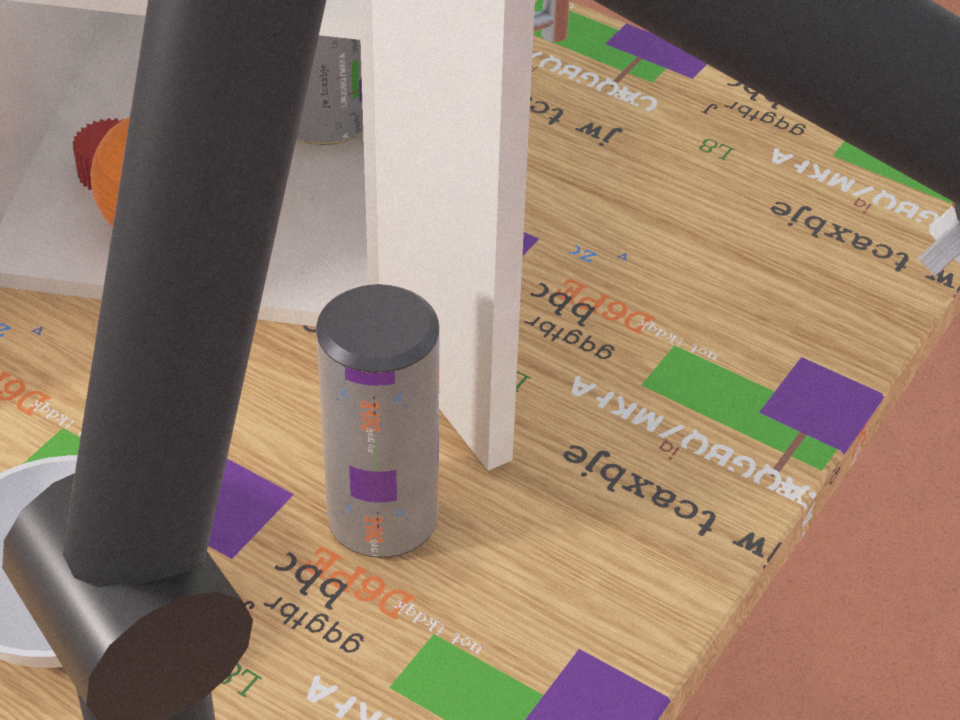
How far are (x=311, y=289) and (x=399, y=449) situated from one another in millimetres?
193

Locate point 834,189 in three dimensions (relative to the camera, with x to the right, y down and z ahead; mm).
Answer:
(203, -98, 1082)

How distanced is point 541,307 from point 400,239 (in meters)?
0.122

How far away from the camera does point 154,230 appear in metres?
0.538

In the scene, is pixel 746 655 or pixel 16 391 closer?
pixel 16 391

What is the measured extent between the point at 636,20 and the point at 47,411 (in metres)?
0.517

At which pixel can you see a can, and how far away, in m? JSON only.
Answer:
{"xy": [380, 418], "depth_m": 0.815}

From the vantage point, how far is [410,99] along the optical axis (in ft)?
2.762

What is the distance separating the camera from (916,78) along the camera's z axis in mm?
533

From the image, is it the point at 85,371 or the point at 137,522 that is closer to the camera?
the point at 137,522

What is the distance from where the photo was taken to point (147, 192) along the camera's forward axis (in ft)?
1.750

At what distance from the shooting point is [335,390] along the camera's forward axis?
0.812 m

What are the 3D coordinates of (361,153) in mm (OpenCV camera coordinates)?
(-68, -118, 1079)

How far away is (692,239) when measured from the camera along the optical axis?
1050 millimetres

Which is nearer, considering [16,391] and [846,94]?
[846,94]

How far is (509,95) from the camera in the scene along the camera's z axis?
2.500ft

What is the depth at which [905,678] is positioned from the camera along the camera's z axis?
1792mm

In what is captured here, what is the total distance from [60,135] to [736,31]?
65.0 cm
